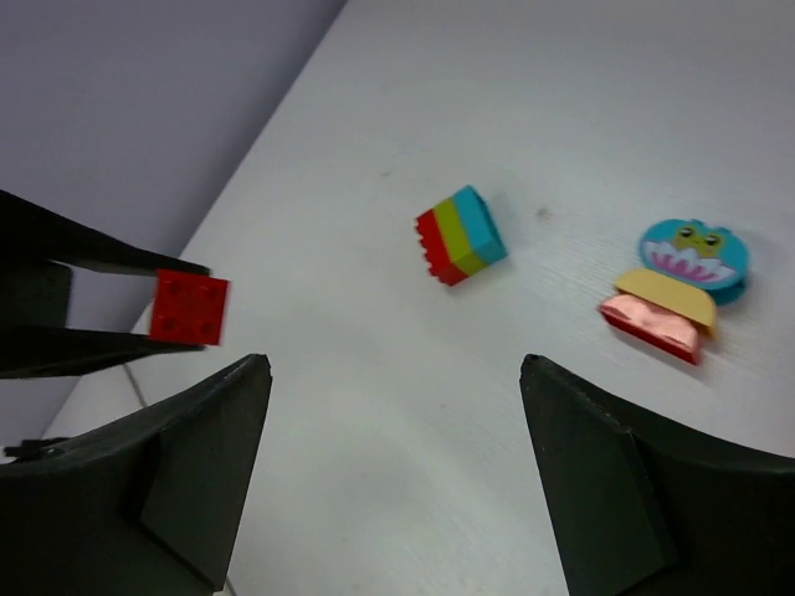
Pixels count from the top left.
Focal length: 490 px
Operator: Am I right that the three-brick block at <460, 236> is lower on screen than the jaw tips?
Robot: No.
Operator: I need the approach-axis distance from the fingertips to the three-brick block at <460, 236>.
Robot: Approx. 8.8 in.
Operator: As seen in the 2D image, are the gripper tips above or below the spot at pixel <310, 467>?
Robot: In the 2D image, the gripper tips are above the spot at pixel <310, 467>.
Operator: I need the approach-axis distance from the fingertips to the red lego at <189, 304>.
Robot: Approx. 2.4 in.
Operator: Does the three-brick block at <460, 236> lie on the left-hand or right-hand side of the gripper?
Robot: Easy: right.
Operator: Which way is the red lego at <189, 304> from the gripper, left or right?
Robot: That's left.
